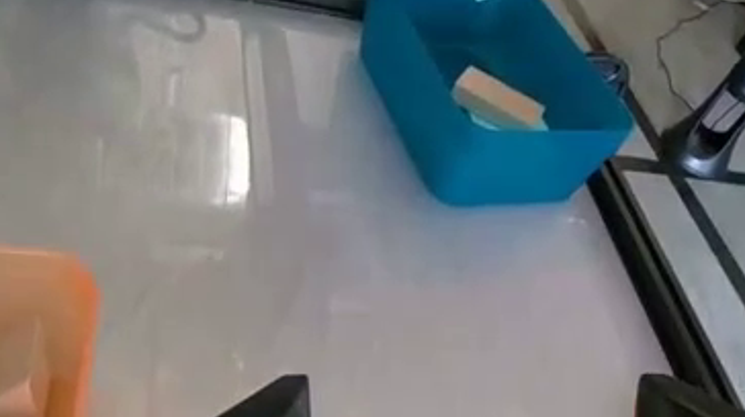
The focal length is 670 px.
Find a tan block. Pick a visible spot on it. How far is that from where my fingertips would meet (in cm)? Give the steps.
Where the fingertips would meet: at (466, 413), depth ≈ 10.9 cm
Tan block: at (500, 101), depth ≈ 44.2 cm
Forward = object depth - fingertip depth = 44.2 - 10.9 = 33.3 cm
Right of the fingertips ≈ 5.5 cm
Down from the fingertips ≈ -15.1 cm
Total distance = sqrt(forward^2 + right^2 + down^2) = sqrt(33.3^2 + 5.5^2 + (-15.1)^2) = 37.0 cm
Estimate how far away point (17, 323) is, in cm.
24.2
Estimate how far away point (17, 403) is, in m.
0.230
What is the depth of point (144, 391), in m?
0.283
